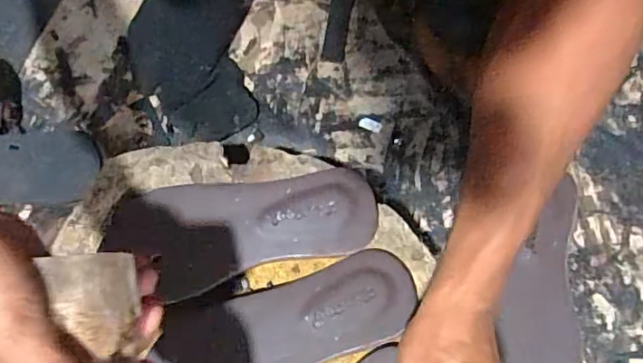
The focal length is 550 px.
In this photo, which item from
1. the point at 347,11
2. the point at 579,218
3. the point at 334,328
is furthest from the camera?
the point at 347,11

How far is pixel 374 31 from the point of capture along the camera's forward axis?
59.5cm

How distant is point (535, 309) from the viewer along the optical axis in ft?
1.65

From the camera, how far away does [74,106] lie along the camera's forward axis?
566mm

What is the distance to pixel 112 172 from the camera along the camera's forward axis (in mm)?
471

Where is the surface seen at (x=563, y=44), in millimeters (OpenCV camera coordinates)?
(141, -80, 317)

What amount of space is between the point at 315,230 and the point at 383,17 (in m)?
0.28

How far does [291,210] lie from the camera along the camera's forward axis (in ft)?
1.45

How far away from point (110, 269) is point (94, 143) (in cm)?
32.1

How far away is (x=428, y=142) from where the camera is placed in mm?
557

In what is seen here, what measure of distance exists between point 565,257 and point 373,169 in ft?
0.65

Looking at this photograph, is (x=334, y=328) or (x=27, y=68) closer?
(x=334, y=328)

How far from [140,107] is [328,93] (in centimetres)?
19.8

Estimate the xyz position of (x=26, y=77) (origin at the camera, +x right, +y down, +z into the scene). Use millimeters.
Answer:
(-310, -109, 574)

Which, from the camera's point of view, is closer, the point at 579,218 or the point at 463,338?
the point at 463,338

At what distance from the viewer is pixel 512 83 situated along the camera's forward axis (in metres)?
0.34

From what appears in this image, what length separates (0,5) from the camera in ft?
1.91

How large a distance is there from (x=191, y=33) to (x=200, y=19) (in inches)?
0.69

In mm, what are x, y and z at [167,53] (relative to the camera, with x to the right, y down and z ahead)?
(-163, -136, 579)

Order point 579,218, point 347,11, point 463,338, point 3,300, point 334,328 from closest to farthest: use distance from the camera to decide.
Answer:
point 3,300 < point 463,338 < point 334,328 < point 579,218 < point 347,11

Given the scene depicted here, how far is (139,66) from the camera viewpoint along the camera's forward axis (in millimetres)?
582

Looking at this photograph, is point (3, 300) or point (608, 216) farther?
point (608, 216)

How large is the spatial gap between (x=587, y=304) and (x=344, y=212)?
0.25 metres
